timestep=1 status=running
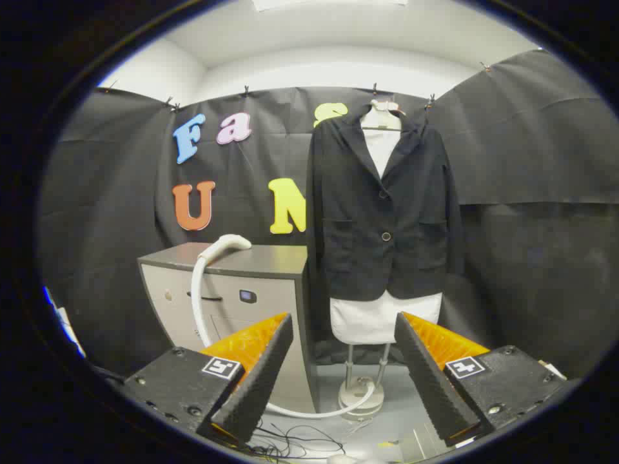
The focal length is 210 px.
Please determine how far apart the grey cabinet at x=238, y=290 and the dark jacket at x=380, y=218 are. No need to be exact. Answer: 416 mm
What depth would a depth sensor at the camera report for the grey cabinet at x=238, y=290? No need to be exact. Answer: 469 mm
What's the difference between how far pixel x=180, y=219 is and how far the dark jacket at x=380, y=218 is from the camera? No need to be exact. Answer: 510 mm
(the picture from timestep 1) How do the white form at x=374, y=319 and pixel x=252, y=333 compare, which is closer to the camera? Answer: Pixel x=252, y=333
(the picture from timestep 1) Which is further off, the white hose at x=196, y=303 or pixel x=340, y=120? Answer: Pixel x=340, y=120
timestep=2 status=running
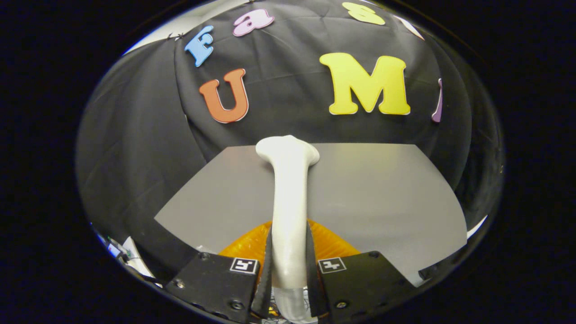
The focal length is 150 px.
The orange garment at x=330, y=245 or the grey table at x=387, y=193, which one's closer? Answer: The orange garment
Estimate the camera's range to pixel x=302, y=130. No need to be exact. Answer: 589 mm
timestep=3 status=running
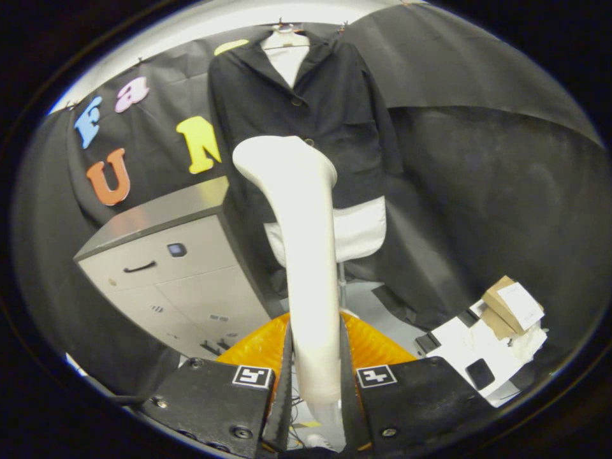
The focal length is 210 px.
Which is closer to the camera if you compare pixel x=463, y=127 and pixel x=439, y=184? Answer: Pixel x=463, y=127
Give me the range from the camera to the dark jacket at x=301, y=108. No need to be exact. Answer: 392 mm
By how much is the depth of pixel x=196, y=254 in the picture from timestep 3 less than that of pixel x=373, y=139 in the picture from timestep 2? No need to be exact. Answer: 155 mm
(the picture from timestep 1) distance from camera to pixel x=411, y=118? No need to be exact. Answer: 979 mm
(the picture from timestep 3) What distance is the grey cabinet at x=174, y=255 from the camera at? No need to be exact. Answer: 385 mm
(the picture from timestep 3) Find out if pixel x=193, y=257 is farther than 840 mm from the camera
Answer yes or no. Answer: No
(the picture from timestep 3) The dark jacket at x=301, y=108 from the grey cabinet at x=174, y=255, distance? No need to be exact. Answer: 472 mm
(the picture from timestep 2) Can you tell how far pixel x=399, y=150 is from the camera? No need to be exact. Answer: 243 mm
